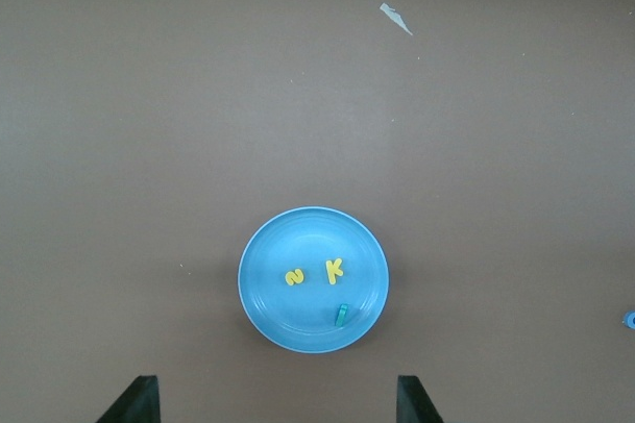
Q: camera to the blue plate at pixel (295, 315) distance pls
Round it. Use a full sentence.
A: The picture puts the blue plate at pixel (295, 315) at a depth of 56cm.
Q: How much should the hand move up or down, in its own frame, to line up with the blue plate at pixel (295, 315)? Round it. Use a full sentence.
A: The up/down offset of the blue plate at pixel (295, 315) from the tool axis, in the gripper's own frame, is 9cm down.
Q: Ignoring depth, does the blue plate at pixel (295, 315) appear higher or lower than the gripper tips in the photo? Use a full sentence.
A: The blue plate at pixel (295, 315) is higher in the photo.
